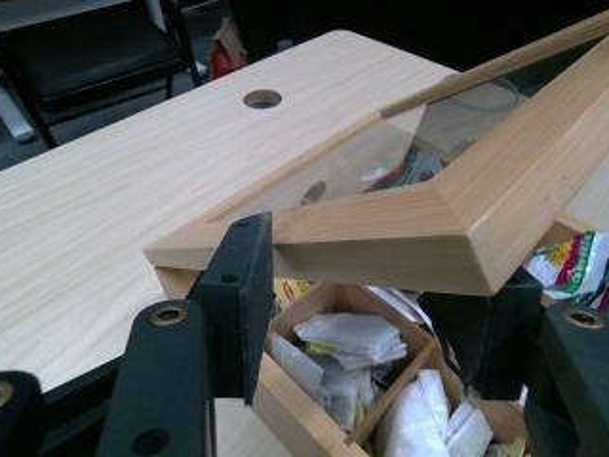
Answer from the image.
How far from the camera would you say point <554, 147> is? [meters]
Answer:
0.081 m.
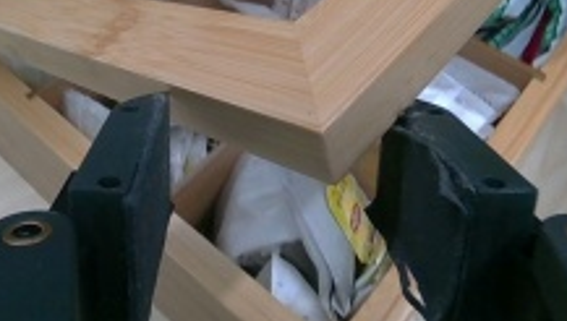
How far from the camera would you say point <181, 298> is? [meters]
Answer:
0.200 m.
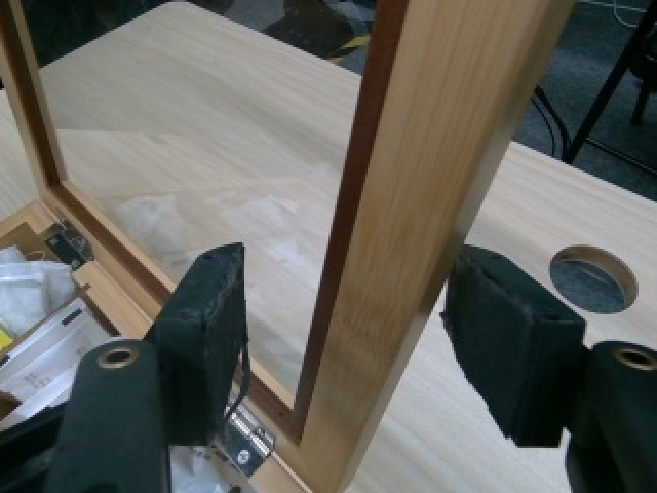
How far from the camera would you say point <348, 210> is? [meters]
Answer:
0.077 m.
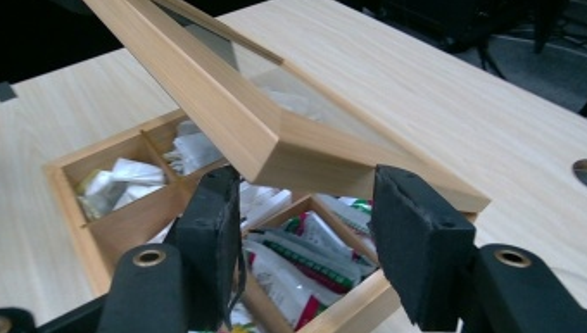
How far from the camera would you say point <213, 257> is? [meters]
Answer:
0.068 m.
